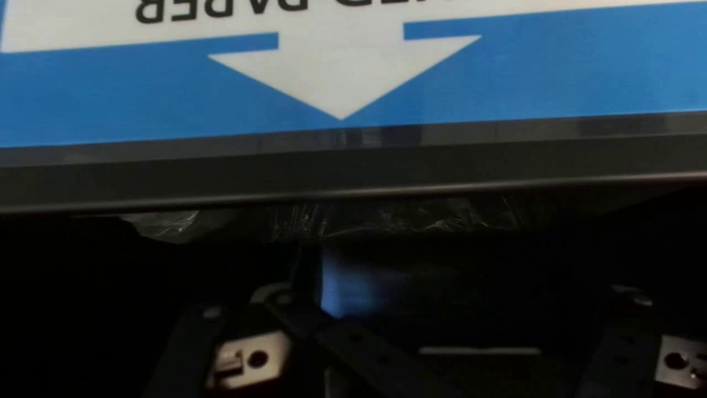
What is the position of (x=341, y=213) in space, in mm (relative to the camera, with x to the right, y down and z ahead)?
(-19, 16, 535)

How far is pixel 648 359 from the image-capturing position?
8.5 centimetres

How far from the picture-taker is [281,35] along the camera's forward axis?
14.7 cm

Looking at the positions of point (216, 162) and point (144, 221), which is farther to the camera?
point (144, 221)

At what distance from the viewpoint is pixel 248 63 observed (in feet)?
0.48

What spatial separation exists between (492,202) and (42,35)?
1.528 ft

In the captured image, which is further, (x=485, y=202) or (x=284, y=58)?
(x=485, y=202)

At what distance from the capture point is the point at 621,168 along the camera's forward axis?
0.430 feet

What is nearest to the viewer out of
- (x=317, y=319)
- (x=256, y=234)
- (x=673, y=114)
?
(x=317, y=319)

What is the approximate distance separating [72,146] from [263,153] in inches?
2.82

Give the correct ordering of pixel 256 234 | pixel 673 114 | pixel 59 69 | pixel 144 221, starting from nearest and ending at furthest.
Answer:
pixel 673 114 → pixel 59 69 → pixel 144 221 → pixel 256 234

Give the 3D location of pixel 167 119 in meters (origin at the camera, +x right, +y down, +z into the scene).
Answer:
(-0.068, -0.029, 0.146)

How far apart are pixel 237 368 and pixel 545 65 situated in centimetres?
13.6

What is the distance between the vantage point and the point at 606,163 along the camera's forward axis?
13.1cm

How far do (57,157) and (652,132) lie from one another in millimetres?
205

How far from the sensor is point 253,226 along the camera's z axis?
490 mm

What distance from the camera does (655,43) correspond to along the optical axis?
5.34 inches

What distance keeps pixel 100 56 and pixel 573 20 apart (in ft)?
0.56

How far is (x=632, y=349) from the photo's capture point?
0.288 feet

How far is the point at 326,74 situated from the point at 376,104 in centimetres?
2.1

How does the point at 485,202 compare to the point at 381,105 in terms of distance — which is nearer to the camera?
the point at 381,105

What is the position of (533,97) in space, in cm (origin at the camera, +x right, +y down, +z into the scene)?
(6.0, -3.5, 13.6)

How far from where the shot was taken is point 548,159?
0.436 feet
